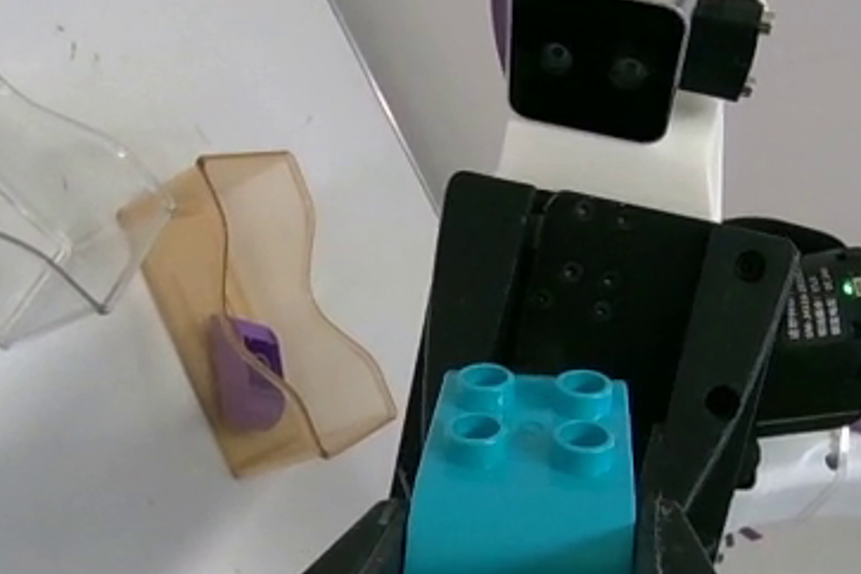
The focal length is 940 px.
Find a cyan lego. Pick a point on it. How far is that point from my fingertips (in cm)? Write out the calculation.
Where the fingertips would meet: at (481, 530), depth ≈ 14.9 cm
Cyan lego: at (523, 518), depth ≈ 13.2 cm
Ahead = object depth - fingertip depth = 13.2 - 14.9 = -1.7 cm
Right of the fingertips ≈ 0.7 cm
Down from the fingertips ≈ -0.4 cm
Straight-line distance = sqrt(ahead^2 + right^2 + down^2) = sqrt((-1.7)^2 + 0.7^2 + (-0.4)^2) = 1.9 cm
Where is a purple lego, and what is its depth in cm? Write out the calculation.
Position in the image: (252, 404)
Edges: (241, 320), (255, 431)
Apparent size = sqrt((255 - 241)^2 + (431 - 320)^2) = 112 px
Physical size ≈ 6.1 cm
Distance = focal length * physical size / apparent size = 940 * 6.1 / 112 = 51.2 cm
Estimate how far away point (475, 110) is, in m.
0.808
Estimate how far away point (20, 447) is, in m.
0.394
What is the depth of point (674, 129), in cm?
24.4
